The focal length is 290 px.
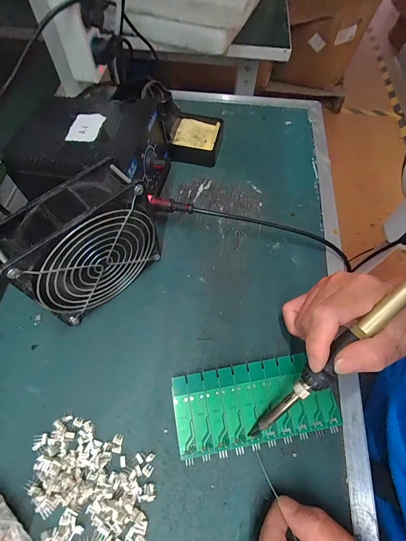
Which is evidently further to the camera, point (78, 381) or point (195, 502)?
point (78, 381)

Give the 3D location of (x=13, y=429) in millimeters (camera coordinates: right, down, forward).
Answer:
(-162, 136, 245)

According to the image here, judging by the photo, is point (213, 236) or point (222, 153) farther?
point (222, 153)

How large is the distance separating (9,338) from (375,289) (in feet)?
1.077

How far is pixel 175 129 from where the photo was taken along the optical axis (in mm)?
392

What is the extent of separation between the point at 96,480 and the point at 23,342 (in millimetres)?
143

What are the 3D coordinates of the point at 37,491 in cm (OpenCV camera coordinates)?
(-12.8, 17.1, 22.1)

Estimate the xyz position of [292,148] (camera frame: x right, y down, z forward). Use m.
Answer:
(0.129, -0.175, 0.411)

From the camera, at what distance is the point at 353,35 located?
1.444m

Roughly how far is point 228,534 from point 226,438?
0.207 feet

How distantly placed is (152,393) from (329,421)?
157 mm

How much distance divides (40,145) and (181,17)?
1.270ft

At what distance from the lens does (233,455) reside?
0.239 metres

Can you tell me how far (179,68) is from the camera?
24.88 inches

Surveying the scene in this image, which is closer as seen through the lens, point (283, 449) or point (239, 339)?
point (283, 449)

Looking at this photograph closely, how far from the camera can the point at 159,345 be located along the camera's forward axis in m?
0.281

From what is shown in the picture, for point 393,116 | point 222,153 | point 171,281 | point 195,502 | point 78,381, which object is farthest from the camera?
point 393,116

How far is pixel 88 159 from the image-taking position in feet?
0.907

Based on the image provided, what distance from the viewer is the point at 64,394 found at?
0.848 ft

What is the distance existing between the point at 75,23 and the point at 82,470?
1.583ft

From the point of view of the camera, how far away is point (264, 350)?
0.918ft

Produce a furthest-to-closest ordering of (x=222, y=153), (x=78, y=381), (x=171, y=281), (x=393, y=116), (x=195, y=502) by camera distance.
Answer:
1. (x=393, y=116)
2. (x=222, y=153)
3. (x=171, y=281)
4. (x=78, y=381)
5. (x=195, y=502)

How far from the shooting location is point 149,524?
21.7 centimetres
